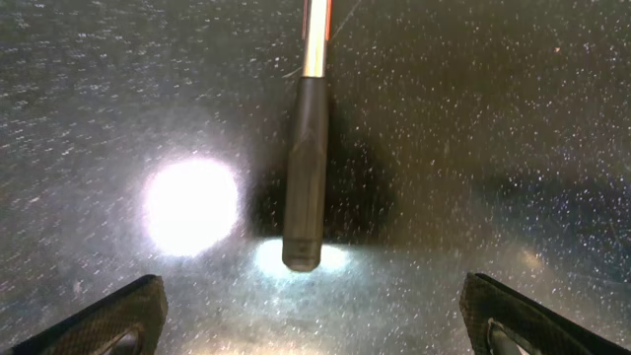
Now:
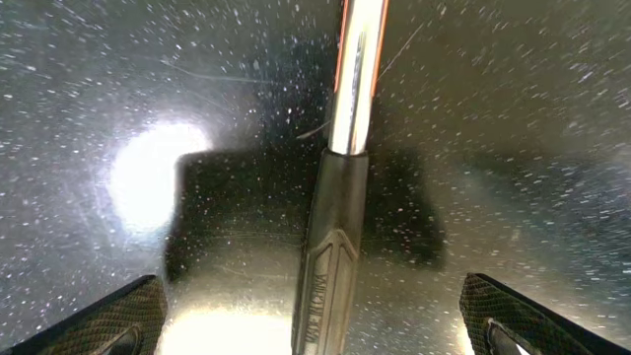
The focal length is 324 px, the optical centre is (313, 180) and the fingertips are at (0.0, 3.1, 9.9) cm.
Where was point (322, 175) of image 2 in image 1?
[299, 94]
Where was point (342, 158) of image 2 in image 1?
[311, 79]
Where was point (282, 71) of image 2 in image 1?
[271, 33]
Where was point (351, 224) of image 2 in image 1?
[319, 125]
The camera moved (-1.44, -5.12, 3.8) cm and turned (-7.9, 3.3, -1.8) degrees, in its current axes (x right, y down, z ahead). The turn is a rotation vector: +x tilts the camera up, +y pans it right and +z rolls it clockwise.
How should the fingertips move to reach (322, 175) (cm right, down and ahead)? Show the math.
Same point in image 1: (299, 94)
Lens distortion: small
Without the rotation = (299, 94) rotated by (7.9, -3.3, 1.8) degrees = (283, 43)
Parallax in y = 43 - 175 = -132 px
Pixels from centre = 43 - 180 = -137 px
Depth = (focal length * move down - pixels from centre * move ahead) / parallax = (324 * (-5.12) - (-137) * 3.8) / (-132) = (-1658.88 - (-520.6)) / (-132) = -1138.28 / (-132) = 8.6 cm
Right of the camera = (x - centre x) * depth / focal length = (322 - 313) * 8.6 / 324 = 0.2 cm
Down from the camera = (y - centre y) * depth / focal length = (175 - 180) * 8.6 / 324 = -0.1 cm
Offset = (right, down, depth) - fingertips = (0.2, -0.1, 8.6) - (0.0, 3.1, 9.9) = (0.2, -3.2, -1.3) cm
Between the fingers? no
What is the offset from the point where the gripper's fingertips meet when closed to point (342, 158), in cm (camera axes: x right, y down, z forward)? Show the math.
Same point in image 1: (311, 79)
Lens distortion: small
Without the rotation = (311, 79) rotated by (7.9, -3.3, 1.8) degrees = (296, 27)
Parallax in y = 27 - 158 = -131 px
Pixels from centre = 27 - 180 = -153 px
Depth = (focal length * move down - pixels from centre * move ahead) / parallax = (324 * (-5.12) - (-153) * 3.8) / (-131) = (-1658.88 - (-581.4)) / (-131) = -1077.48 / (-131) = 8.2 cm
Right of the camera = (x - centre x) * depth / focal length = (342 - 313) * 8.2 / 324 = 0.7 cm
Down from the camera = (y - centre y) * depth / focal length = (158 - 180) * 8.2 / 324 = -0.6 cm
Offset = (right, down, depth) - fingertips = (0.7, -0.6, 8.2) - (0.0, 3.1, 9.9) = (0.7, -3.7, -1.7) cm
Between the fingers? no
